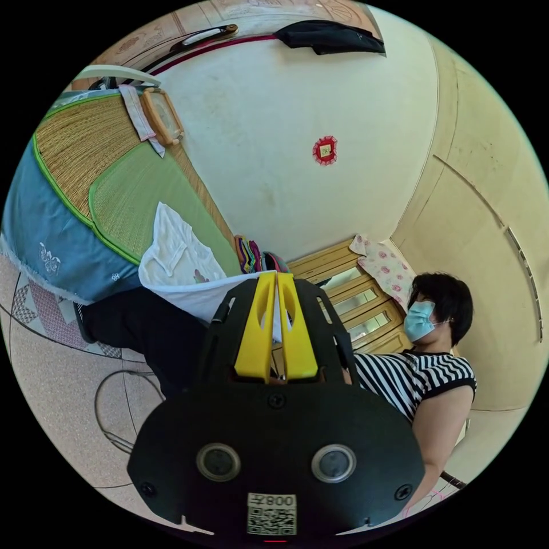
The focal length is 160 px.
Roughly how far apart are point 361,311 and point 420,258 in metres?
1.949

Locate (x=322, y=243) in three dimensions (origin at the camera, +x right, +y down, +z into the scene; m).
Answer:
(0.850, -0.670, 2.838)

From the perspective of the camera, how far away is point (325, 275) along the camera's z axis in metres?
2.705

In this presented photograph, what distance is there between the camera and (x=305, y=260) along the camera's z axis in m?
2.925

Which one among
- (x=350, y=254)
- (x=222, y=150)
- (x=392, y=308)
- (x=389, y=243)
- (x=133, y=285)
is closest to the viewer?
(x=133, y=285)

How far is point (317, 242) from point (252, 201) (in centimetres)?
148.6

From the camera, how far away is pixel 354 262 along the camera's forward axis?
8.800ft

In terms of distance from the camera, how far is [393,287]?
221.9 centimetres

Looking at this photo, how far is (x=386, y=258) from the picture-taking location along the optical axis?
252.6 centimetres

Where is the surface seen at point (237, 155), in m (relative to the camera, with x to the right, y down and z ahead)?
(-0.369, -1.154, 1.198)

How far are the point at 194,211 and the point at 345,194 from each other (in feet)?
6.581

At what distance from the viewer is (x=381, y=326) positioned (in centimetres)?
217.1

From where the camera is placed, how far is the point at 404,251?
3055mm

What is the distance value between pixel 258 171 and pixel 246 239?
89.9 centimetres

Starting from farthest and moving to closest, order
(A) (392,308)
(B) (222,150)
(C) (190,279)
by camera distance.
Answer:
(A) (392,308)
(B) (222,150)
(C) (190,279)

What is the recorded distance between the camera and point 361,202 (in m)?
2.170

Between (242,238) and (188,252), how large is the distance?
4.470 feet

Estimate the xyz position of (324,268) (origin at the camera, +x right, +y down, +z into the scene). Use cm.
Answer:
(84.9, -20.0, 276.5)

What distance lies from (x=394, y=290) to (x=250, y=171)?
264.9 cm

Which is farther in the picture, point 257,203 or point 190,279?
point 257,203

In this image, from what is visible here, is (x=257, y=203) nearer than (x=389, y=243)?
Yes

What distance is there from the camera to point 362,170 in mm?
1667

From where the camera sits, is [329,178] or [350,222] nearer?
[329,178]
